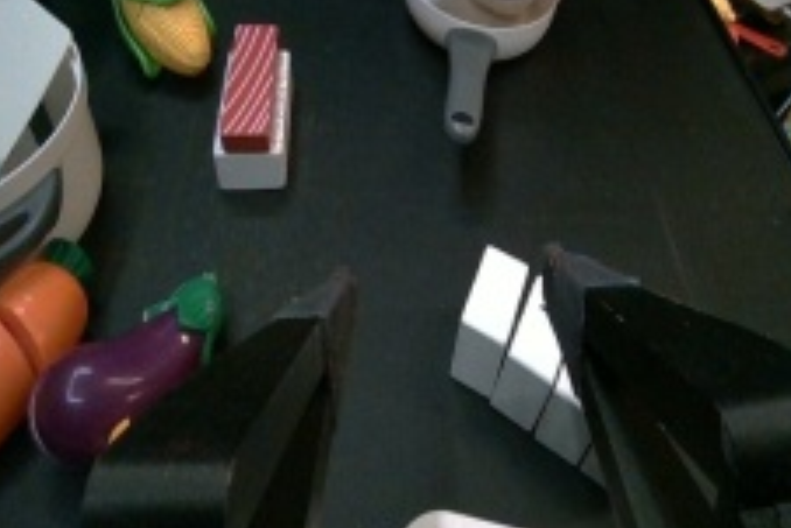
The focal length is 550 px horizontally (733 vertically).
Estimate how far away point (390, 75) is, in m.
0.37
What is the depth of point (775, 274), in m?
0.32
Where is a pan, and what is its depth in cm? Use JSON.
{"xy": [481, 33], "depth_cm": 34.4}
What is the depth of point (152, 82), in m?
0.35
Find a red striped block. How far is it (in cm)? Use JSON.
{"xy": [250, 96], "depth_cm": 30.5}
